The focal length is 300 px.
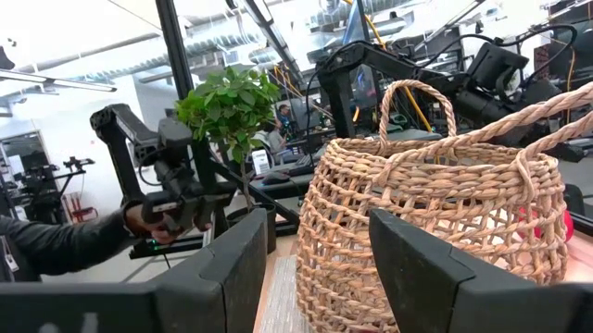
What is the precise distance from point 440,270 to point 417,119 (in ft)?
4.612

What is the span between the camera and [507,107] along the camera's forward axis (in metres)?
0.542

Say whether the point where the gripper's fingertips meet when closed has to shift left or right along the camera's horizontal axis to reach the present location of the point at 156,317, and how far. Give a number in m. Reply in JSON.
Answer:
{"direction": "left", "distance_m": 0.027}

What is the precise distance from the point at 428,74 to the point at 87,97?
5904 millimetres

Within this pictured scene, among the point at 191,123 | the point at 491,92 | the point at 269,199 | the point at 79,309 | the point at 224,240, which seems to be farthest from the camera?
the point at 269,199

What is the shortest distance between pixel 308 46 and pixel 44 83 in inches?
169.29

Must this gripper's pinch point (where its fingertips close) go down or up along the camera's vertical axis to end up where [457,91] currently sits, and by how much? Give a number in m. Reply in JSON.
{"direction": "up", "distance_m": 0.168}

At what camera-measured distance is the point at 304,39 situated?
202.59 inches

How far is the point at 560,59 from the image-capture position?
3.811 metres

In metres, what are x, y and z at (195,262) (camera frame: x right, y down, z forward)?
(-0.022, 0.021, 0.065)

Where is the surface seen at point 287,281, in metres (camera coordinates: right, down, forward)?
(-0.013, 0.207, 0.543)

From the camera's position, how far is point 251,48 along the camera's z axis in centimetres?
514.2

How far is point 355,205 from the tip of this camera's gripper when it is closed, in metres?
0.159

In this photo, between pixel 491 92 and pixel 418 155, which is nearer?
pixel 418 155

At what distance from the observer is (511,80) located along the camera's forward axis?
21.08 inches

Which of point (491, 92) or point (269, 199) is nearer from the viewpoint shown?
point (491, 92)

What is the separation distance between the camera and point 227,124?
629 millimetres

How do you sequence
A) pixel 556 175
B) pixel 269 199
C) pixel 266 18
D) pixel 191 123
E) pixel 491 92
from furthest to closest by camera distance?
1. pixel 266 18
2. pixel 269 199
3. pixel 191 123
4. pixel 491 92
5. pixel 556 175

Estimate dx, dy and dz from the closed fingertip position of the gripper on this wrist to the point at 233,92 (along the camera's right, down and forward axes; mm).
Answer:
(-131, -166, 482)

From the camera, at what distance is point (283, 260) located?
0.636 m

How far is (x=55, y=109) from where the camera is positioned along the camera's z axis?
4.775m

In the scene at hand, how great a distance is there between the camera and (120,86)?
530.0 cm

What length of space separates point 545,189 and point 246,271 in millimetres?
256

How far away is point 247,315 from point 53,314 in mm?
48

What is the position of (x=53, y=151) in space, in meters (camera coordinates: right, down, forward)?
(-3.817, -0.261, 4.679)

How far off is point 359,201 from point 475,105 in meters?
0.447

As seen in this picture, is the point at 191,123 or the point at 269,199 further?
the point at 269,199
